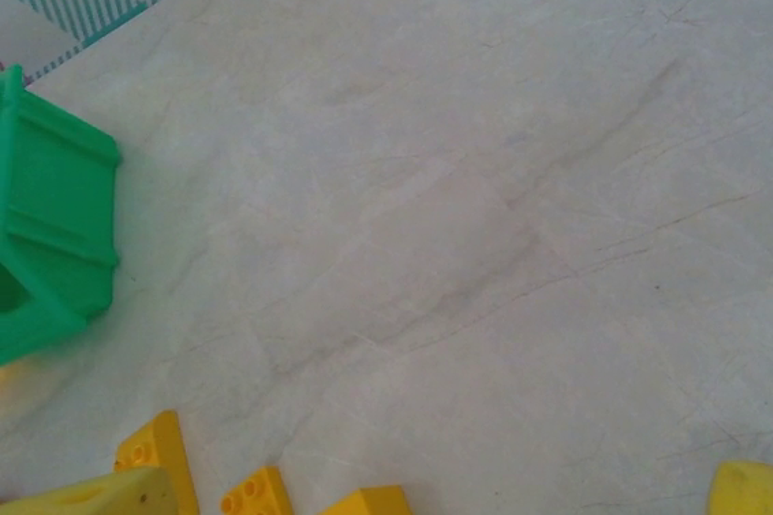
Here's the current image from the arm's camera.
To get to the green container at (59, 161), must the yellow brick at (256, 507) move right or left in the picture? Left.
Approaching the yellow brick at (256, 507): gripper up or down in frame? Down.
To reach the green container at (59, 161), which vertical direction in the picture must the yellow brick at (256, 507) travel? Up.
With a forward move of 200mm, do the fingertips end up beyond where they'd be level with the green container at (59, 161)? Yes or no? No.
